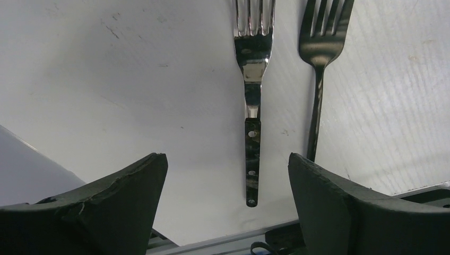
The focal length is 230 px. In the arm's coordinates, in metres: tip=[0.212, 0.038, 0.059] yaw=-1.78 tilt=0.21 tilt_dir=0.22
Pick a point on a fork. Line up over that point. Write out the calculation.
Fork: pixel (252, 42)
Going straight down, the gripper lands at: (231, 117)
Offset right in the picture ≈ 0.013 m
Offset up in the picture ≈ 0.060 m
Picture right, in the arm's axes = (cos(yaw), sin(yaw)) = (cos(-1.78), sin(-1.78)) = (-0.208, -0.978)
Picture up, in the arm's axes = (-sin(yaw), cos(yaw)) = (0.978, -0.208)
Move = offset right · picture right + offset up · picture up = 0.013 · (-0.208, -0.978) + 0.060 · (0.978, -0.208) = (0.056, -0.025) m
Goal = tip + move = (0.212, 0.038) + (0.056, -0.025) = (0.268, 0.013) m
Distance to move = √(0.056² + (-0.025)²) = 0.061 m
Lined up already (within 0.02 m)? 0.061 ≥ 0.02, so no
